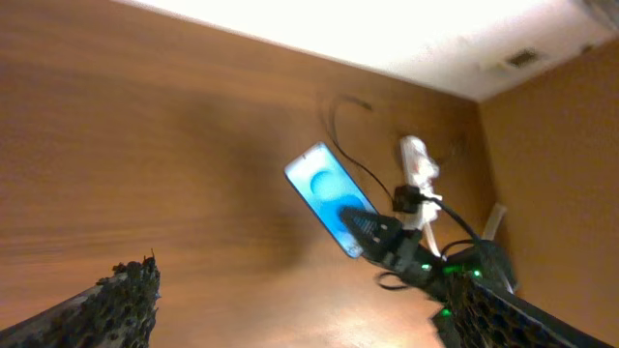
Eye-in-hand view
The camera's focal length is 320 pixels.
**Question:** Tell me how far into the scene the phone sits, measured from the camera. Answer in cm. No need to be exact.
**Answer:** It's 44 centimeters away.

**Question:** Is the phone leftward or rightward of the gripper?
**Answer:** For the phone, it's right.

